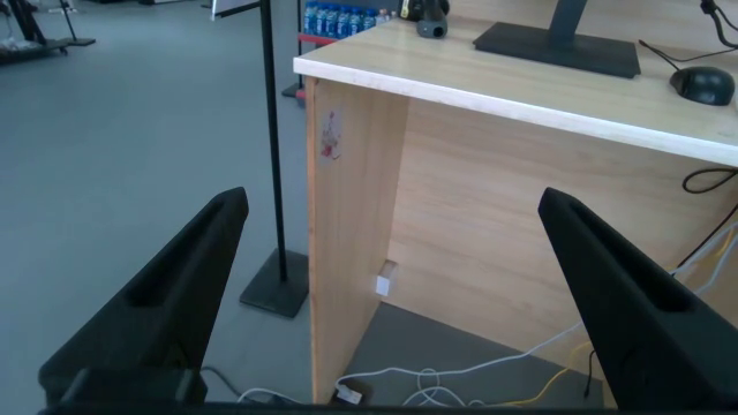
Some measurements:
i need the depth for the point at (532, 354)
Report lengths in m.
1.138 m
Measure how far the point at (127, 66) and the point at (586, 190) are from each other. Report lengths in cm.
337.9 cm
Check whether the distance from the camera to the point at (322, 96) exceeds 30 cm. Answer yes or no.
yes
